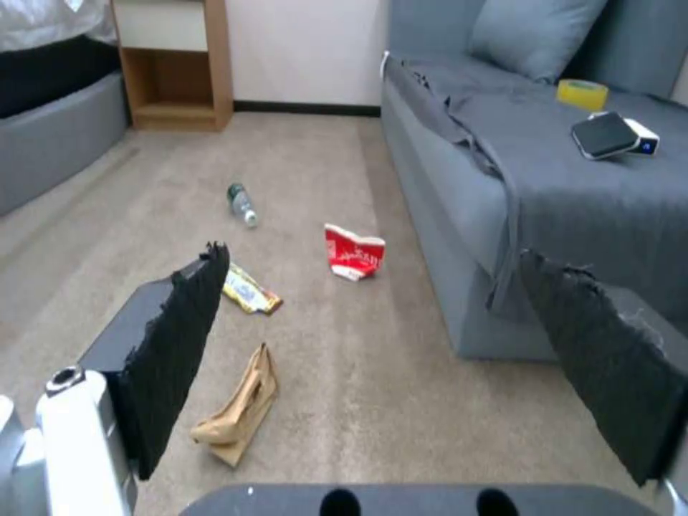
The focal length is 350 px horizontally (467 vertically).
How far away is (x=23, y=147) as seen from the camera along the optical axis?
3.480 ft

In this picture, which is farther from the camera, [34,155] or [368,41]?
[368,41]

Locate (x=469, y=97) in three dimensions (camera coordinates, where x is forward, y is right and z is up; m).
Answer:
(0.885, 0.317, 0.310)

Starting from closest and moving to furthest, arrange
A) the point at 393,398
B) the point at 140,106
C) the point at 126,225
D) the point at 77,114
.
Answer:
the point at 393,398
the point at 126,225
the point at 77,114
the point at 140,106

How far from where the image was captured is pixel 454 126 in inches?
29.35

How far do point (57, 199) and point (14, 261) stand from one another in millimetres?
304

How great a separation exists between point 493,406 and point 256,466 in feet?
1.39

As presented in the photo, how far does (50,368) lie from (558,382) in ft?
3.19

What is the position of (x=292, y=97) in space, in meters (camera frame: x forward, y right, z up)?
(1.928, -0.291, 0.674)

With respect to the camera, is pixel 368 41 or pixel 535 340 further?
pixel 368 41

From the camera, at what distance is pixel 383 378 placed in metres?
0.67

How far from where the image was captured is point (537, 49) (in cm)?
113.5

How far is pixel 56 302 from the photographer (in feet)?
2.54

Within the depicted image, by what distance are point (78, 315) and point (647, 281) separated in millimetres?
1088

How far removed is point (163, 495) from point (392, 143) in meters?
1.21

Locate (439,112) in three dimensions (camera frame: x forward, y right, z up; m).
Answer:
(0.845, 0.229, 0.269)

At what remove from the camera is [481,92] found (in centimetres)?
94.4

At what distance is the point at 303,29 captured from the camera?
70.73 inches

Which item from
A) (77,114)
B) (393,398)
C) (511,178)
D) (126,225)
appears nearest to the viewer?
(511,178)

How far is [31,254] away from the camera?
898 mm

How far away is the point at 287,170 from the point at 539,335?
3.283 ft

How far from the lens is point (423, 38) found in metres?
1.69
